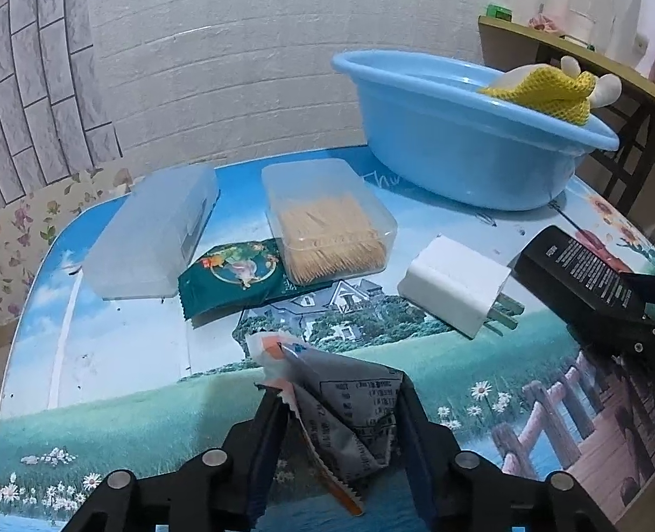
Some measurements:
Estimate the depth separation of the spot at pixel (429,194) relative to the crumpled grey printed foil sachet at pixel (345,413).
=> About 15.1 cm.
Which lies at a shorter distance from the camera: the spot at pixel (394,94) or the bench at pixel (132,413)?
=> The bench at pixel (132,413).
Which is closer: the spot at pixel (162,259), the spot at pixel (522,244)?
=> The spot at pixel (162,259).
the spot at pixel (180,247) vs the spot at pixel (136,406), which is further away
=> The spot at pixel (180,247).
